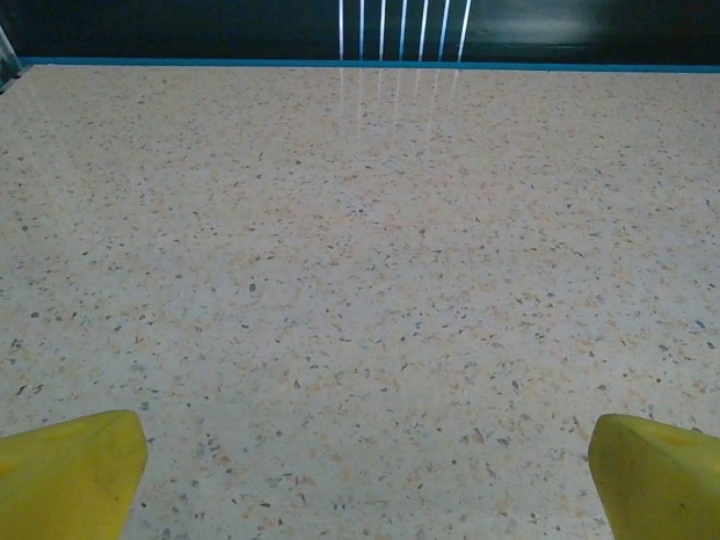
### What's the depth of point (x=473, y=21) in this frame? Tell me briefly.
Roughly 0.399 m from the viewpoint.

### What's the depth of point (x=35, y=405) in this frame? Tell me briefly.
Roughly 0.176 m from the viewpoint.

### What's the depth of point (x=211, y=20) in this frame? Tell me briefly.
Roughly 0.395 m from the viewpoint.

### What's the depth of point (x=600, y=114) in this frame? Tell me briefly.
Roughly 0.338 m from the viewpoint.

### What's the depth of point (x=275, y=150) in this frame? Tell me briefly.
Roughly 0.298 m from the viewpoint.

